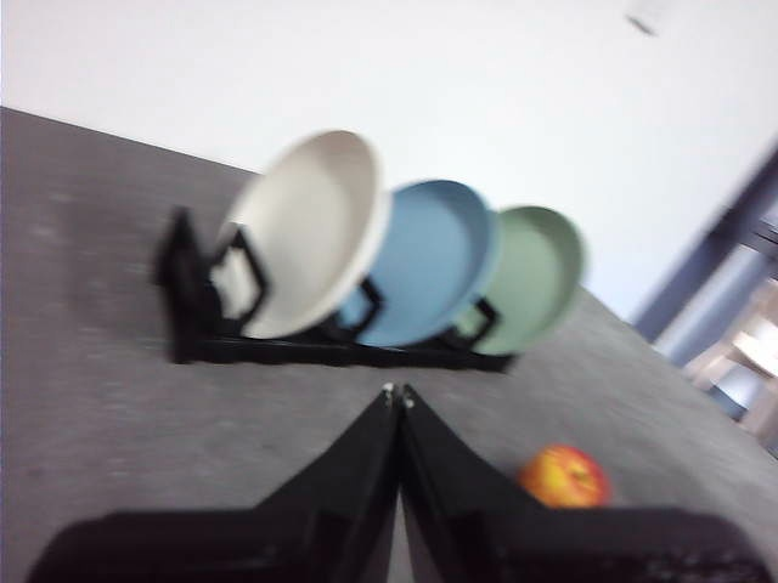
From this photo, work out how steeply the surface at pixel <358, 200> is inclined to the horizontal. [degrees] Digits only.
90
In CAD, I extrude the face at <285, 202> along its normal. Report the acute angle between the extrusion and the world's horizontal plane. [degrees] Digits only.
18
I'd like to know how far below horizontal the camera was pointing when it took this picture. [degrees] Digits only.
25
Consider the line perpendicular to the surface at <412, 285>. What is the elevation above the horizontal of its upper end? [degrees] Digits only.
36
